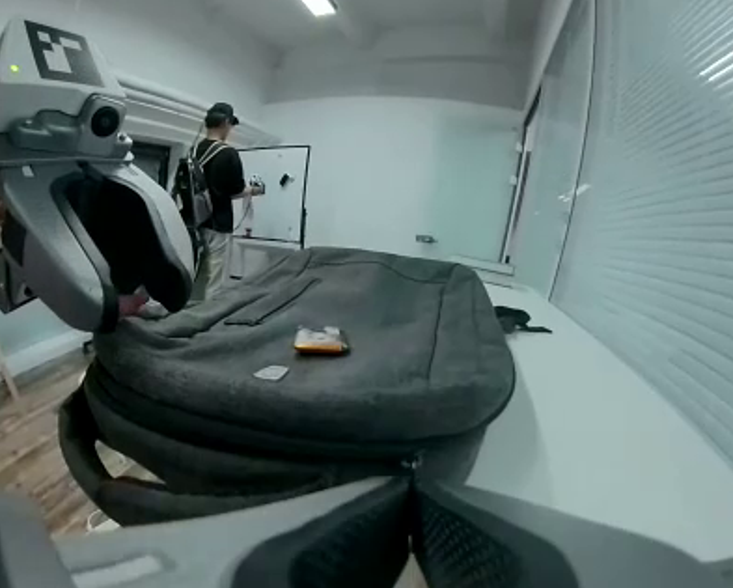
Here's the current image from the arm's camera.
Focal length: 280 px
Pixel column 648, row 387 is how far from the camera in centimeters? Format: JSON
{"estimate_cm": 25.0}
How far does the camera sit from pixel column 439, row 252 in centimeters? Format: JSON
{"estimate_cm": 295.0}
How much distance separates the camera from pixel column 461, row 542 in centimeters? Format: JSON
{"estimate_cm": 5.5}
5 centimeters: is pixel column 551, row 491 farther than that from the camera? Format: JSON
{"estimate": true}
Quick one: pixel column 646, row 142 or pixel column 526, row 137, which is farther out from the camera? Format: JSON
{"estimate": "pixel column 526, row 137"}
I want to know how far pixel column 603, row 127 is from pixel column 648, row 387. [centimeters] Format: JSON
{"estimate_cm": 76.8}
